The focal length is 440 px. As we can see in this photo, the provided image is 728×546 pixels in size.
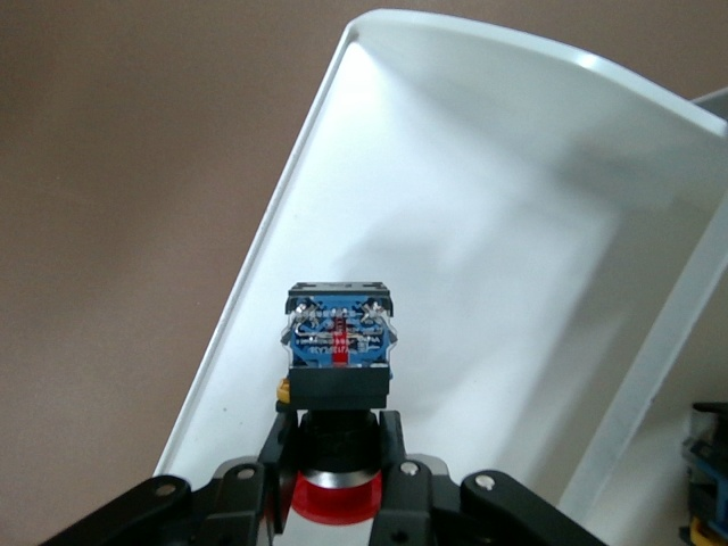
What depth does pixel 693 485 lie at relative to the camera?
23.9 centimetres

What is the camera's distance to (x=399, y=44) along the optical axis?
17.6 cm

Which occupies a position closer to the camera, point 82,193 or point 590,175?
point 590,175

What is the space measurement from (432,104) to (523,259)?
9.0cm

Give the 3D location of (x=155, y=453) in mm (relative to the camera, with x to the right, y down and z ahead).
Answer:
(-177, 149, 365)

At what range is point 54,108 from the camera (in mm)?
321

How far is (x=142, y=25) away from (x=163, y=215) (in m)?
0.135

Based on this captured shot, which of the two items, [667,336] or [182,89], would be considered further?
[182,89]

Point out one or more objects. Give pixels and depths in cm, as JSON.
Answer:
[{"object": "red button", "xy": [338, 502], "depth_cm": 13.7}]

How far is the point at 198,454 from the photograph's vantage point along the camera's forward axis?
21.2cm

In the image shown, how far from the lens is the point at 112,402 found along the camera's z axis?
1.173 feet

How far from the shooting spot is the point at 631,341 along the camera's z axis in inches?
8.33

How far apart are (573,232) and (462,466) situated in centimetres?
13.7

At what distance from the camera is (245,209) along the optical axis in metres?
0.335

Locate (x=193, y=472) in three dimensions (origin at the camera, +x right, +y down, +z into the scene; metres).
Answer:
(-0.084, 0.096, 0.212)

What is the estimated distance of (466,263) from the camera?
0.226 metres

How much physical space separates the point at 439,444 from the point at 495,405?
0.037 metres

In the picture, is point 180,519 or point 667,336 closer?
point 180,519
